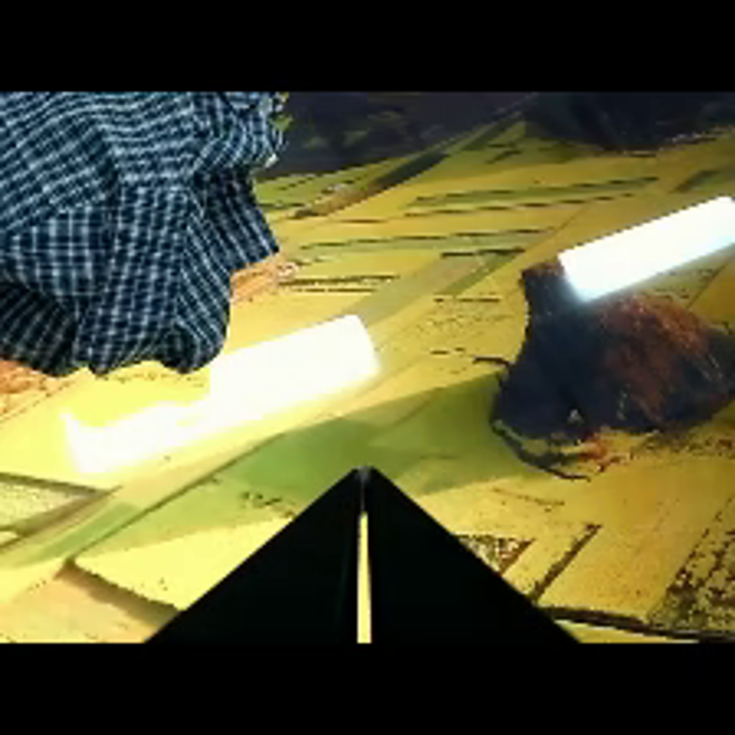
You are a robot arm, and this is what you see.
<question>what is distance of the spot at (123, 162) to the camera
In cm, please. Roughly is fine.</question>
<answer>46 cm</answer>
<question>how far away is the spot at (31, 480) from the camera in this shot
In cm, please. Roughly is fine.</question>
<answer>50 cm</answer>
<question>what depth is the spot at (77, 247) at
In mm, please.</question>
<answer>451 mm</answer>
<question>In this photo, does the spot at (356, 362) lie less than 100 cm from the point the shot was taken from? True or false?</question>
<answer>true</answer>
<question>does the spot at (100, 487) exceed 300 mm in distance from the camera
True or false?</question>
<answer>true</answer>
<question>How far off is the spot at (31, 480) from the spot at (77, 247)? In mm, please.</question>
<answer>155 mm</answer>
